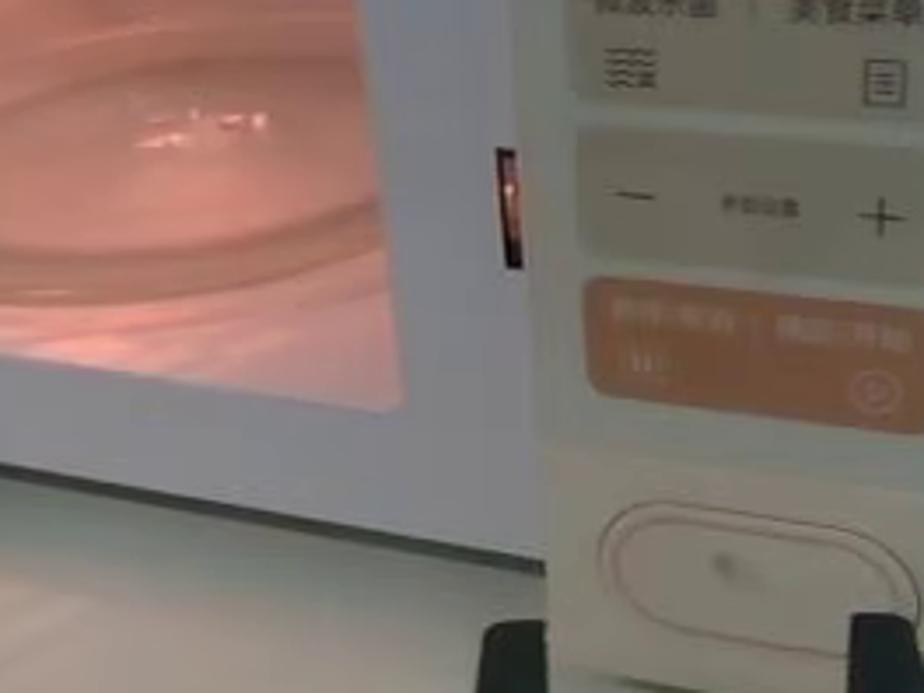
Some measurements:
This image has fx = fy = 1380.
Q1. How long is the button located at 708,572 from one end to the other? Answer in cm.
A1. About 5.8 centimeters.

